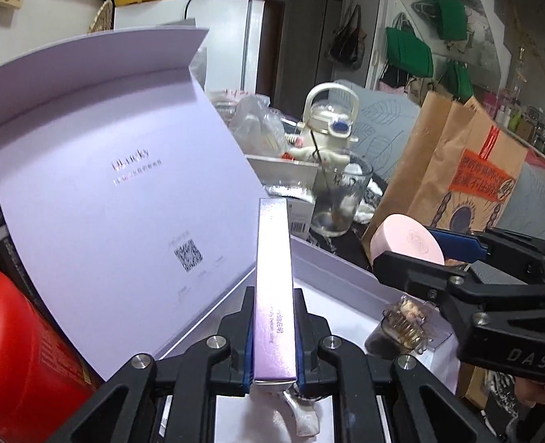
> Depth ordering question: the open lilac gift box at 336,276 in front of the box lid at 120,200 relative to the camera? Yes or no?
No.
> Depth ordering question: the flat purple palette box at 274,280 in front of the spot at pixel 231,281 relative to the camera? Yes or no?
Yes.
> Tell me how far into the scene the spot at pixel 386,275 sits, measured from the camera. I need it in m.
0.118 metres.
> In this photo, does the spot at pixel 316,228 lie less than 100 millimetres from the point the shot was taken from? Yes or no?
No.
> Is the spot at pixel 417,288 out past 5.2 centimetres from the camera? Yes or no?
Yes.
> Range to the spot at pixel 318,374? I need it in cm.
6.6 centimetres.
